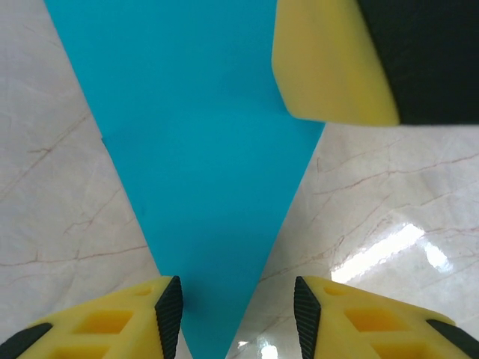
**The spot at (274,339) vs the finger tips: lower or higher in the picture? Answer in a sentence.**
The spot at (274,339) is lower in the picture.

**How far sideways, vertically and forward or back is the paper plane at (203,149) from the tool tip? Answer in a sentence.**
The hand-frame displacement from the fingertips to the paper plane at (203,149) is 0.5 in left, 1.4 in up and 1.2 in forward.

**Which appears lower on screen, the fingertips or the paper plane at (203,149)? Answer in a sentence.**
The fingertips are lower in the frame.

